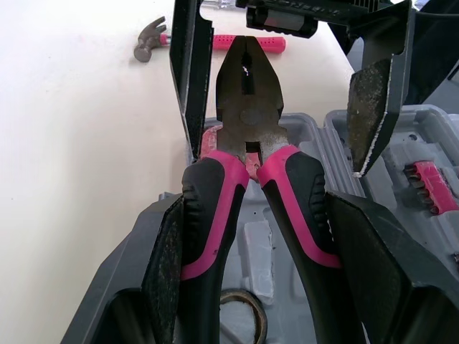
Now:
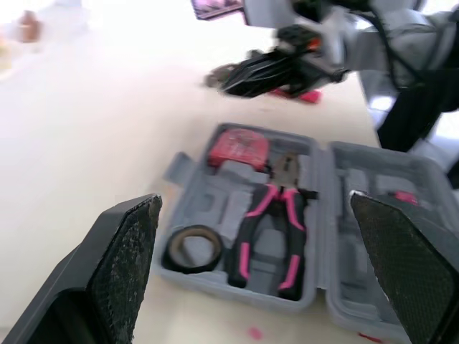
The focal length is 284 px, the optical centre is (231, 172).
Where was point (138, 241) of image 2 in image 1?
on the gripper
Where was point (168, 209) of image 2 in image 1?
hidden
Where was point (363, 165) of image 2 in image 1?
hidden
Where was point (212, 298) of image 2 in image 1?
out of view
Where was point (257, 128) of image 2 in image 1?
hidden
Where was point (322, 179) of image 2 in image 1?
[338, 173]
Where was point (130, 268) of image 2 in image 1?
on the gripper
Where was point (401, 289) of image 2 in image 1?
on the gripper
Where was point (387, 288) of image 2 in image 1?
on the gripper
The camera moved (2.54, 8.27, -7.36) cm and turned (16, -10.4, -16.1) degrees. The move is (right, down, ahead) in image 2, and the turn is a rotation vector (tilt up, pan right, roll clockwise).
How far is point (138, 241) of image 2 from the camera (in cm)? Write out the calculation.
Same point in image 1: it moves with the camera, so can't triangulate
Estimated depth: about 7.8 cm
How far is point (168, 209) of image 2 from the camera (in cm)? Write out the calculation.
Same point in image 1: hidden, so can't triangulate
Estimated depth: about 25.6 cm
